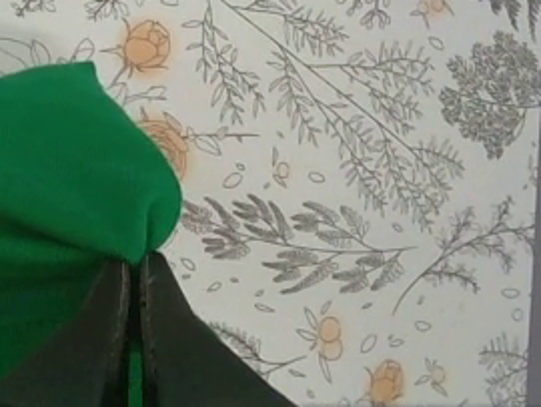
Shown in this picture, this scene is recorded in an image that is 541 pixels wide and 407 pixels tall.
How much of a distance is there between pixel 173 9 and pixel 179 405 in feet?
0.743

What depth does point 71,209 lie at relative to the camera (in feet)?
0.580

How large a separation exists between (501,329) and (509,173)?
0.072 meters

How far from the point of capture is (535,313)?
16.98 inches

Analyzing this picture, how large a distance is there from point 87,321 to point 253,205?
0.200 meters

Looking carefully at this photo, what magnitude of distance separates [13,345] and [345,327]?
194 millimetres

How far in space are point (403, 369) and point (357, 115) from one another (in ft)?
0.358

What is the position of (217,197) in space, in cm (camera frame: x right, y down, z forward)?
(-2.0, -0.2, 29.5)

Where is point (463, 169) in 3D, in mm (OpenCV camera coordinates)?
(85, -16, 369)

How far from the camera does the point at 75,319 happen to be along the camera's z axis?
10.7 centimetres

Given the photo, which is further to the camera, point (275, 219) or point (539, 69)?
point (539, 69)

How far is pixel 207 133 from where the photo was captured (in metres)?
0.293

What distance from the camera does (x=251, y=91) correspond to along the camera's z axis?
0.304 metres

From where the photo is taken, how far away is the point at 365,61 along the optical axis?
33.7 centimetres

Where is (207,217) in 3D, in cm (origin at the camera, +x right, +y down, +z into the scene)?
(-2.4, 0.5, 29.2)

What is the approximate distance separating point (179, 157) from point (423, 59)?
0.425ft

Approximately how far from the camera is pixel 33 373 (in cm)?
8.7

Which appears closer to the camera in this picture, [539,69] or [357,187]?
[357,187]

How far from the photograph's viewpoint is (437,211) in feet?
1.180

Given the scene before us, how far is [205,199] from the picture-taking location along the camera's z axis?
0.292m
